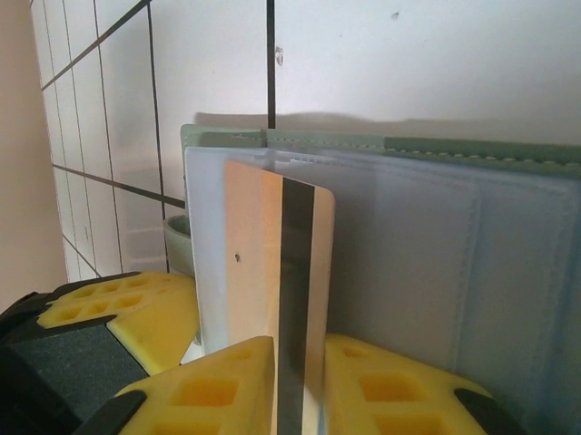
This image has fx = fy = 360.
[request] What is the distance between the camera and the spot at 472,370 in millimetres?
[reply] roughly 66 millimeters
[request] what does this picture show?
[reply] a gripper with yellow fingers is holding a tan card with a dark stripe in front of a clear plastic sleeve with a green cover behind it.
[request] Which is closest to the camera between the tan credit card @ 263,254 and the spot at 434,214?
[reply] the spot at 434,214
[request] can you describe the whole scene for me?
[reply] yellow gripper fingers are at the bottom of the view, with a tan, dark-striped card between them. behind the card is a translucent plastic sleeve with a green stitched cover. white tiles with dark grout lines fill most of the background.
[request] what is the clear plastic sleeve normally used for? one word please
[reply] storage
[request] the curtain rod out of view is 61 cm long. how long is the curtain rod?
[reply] 61 cm
